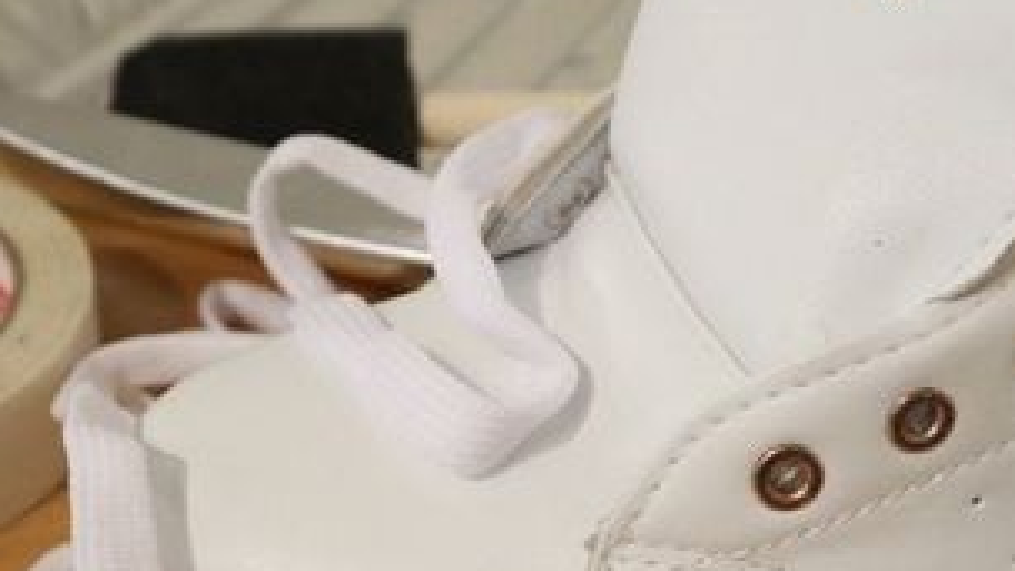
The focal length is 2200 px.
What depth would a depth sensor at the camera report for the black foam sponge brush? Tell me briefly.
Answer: It's 52.1 cm away.
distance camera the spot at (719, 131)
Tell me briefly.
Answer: About 35.9 cm.
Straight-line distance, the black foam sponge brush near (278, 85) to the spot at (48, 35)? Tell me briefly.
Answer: Looks like 9.2 cm.
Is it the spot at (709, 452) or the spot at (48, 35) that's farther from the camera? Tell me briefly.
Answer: The spot at (48, 35) is further.
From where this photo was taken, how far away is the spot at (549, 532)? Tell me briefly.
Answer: The depth is 35.2 cm.
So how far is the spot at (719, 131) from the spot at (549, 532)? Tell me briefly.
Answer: Straight line: 7.1 cm.
